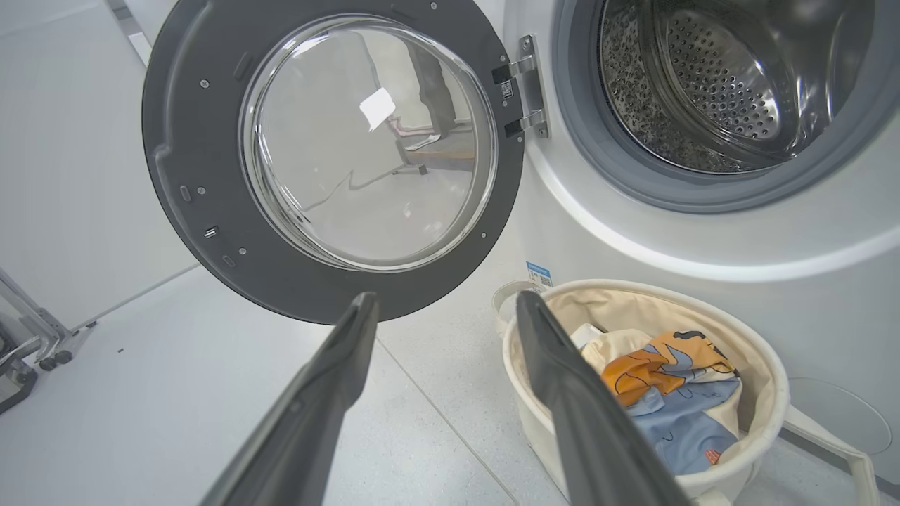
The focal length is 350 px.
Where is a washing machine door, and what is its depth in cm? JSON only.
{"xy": [211, 169], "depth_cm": 35.9}
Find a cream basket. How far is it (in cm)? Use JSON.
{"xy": [763, 393], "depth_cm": 33.6}
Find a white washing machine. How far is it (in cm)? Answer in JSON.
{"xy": [703, 238], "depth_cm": 42.3}
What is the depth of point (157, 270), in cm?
169.2
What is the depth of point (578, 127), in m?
0.495
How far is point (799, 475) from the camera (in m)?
0.410
